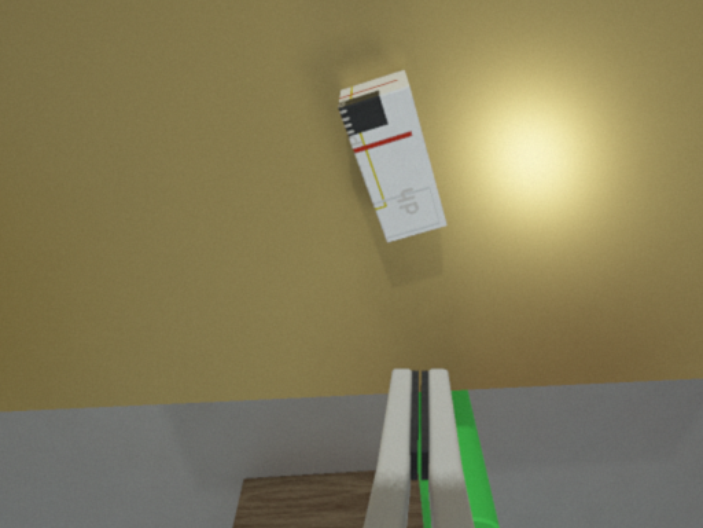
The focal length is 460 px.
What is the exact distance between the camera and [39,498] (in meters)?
1.73

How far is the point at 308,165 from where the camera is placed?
294 millimetres

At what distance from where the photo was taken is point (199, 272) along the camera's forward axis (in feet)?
1.12

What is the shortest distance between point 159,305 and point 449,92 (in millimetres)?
251

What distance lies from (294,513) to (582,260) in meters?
1.51

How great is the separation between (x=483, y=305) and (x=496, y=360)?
2.53 inches

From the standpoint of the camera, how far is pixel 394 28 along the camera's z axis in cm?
25.0

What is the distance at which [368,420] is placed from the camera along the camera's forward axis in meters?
1.48

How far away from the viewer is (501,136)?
0.28 m

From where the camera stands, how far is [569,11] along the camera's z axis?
0.24 metres

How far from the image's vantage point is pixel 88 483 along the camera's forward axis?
1677mm

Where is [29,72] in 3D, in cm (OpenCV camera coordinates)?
(-16.4, -9.9, 27.3)

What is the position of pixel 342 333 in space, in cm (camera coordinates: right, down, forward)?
(-0.4, 5.6, 36.9)
